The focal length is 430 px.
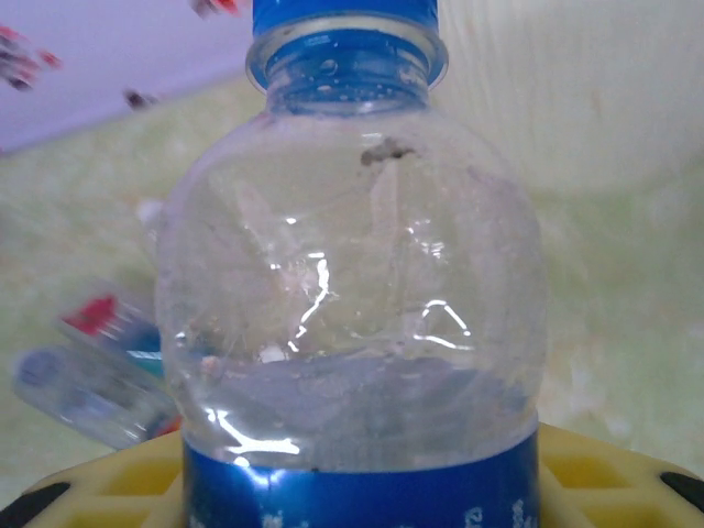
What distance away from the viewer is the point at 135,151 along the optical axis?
1.730 feet

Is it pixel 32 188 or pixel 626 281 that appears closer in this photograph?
pixel 626 281

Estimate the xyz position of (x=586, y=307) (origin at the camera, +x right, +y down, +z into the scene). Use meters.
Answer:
(0.154, 0.028, 0.283)

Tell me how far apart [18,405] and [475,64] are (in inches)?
19.97

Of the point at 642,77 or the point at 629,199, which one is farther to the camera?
the point at 629,199

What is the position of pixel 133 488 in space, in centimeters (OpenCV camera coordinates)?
(-3.4, 3.5, 6.6)

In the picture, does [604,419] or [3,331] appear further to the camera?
[3,331]

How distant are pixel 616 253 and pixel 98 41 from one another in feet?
1.97

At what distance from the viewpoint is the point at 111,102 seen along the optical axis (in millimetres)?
596

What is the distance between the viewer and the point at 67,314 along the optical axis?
0.45 m

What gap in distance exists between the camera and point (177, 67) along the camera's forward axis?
0.55 m

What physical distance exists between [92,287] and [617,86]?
0.49 meters

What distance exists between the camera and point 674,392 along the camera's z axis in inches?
9.79

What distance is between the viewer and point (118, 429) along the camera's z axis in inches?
12.19

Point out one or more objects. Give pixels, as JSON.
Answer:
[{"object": "held bottle", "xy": [352, 275]}]

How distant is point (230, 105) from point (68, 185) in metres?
0.24

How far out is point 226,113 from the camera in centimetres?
49.7

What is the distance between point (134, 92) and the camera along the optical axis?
0.58 m
